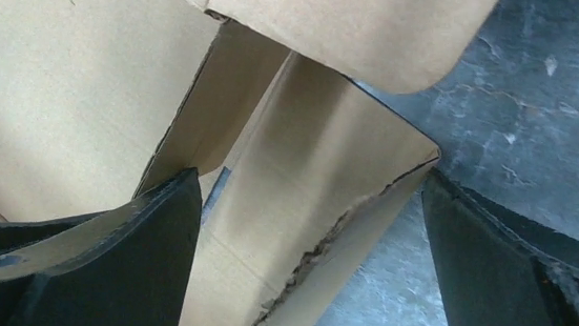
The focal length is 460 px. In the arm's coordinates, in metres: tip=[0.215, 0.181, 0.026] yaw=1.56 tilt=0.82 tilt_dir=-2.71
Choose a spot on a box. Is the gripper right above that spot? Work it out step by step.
Box: pixel (54, 66)
Where the gripper would land: (334, 162)
Offset right in the picture ≈ -0.144 m
Offset up in the picture ≈ 0.033 m
Picture right, in the arm's axes = (cos(yaw), sin(yaw)) = (cos(1.56), sin(1.56)) = (0.011, 1.000)
Picture up, in the arm's axes = (-sin(yaw), cos(yaw)) = (-1.000, 0.011)
Move = offset right · picture right + offset up · picture up = -0.144 · (0.011, 1.000) + 0.033 · (-1.000, 0.011) = (-0.035, -0.144) m
Target = tip + move = (0.215, 0.181) + (-0.035, -0.144) = (0.180, 0.037) m
Distance to move = √((-0.035)² + (-0.144)²) = 0.148 m
Lined up (within 0.02 m)? 0.148 ≥ 0.02, so no
